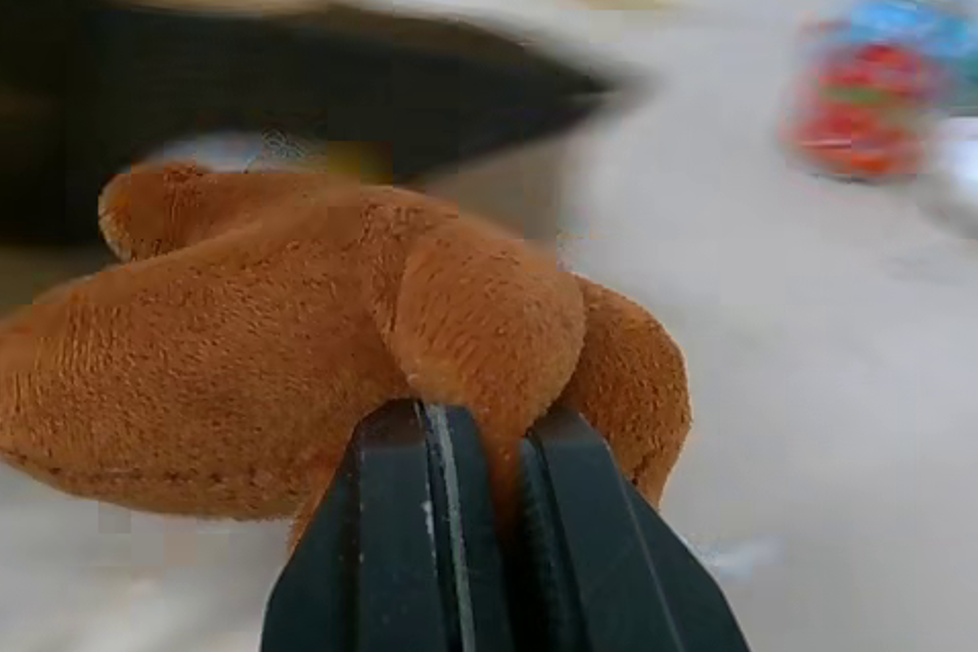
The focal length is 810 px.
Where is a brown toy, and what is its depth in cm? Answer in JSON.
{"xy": [291, 370], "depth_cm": 10.9}
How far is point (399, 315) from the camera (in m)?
0.100
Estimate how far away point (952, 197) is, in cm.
38.2
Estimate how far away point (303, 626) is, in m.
0.063
